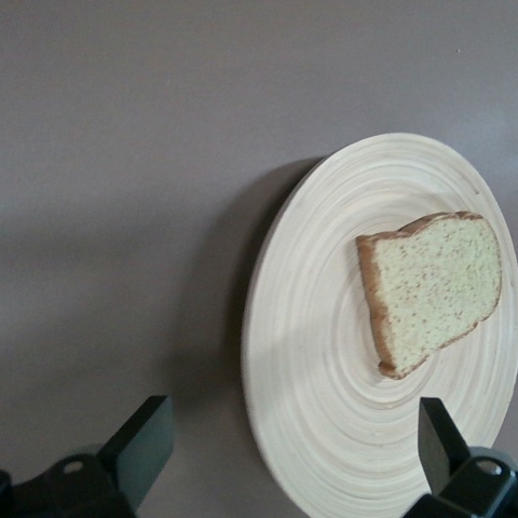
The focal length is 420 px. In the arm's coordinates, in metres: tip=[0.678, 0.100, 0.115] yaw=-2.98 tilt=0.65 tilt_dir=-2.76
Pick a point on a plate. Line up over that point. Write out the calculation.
Plate: at (334, 423)
Where the gripper would land: (192, 373)
Error right in the image ≈ 0.099 m
Error up in the image ≈ -0.047 m
Image right, in the arm's axes = (cos(yaw), sin(yaw)) = (cos(-2.98), sin(-2.98)) = (-0.987, -0.161)
Image up, in the arm's axes = (-sin(yaw), cos(yaw)) = (0.161, -0.987)
Move = error right · image right + error up · image up = 0.099 · (-0.987, -0.161) + (-0.047) · (0.161, -0.987) = (-0.105, 0.030) m
Goal = tip + move = (0.678, 0.100) + (-0.105, 0.030) = (0.573, 0.130) m
Distance to move = √((-0.105)² + 0.030²) = 0.109 m
Lined up before moving (within 0.02 m)? 0.109 ≥ 0.02, so no
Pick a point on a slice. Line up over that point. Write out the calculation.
Slice: at (430, 272)
Where the gripper would land: (192, 373)
Error right in the image ≈ 0.185 m
Error up in the image ≈ 0.061 m
Image right, in the arm's axes = (cos(yaw), sin(yaw)) = (cos(-2.98), sin(-2.98)) = (-0.987, -0.161)
Image up, in the arm's axes = (-sin(yaw), cos(yaw)) = (0.161, -0.987)
Move = error right · image right + error up · image up = 0.185 · (-0.987, -0.161) + 0.061 · (0.161, -0.987) = (-0.173, -0.090) m
Goal = tip + move = (0.678, 0.100) + (-0.173, -0.090) = (0.505, 0.010) m
Distance to move = √((-0.173)² + (-0.090)²) = 0.195 m
Lined up before moving (within 0.02 m)? 0.195 ≥ 0.02, so no
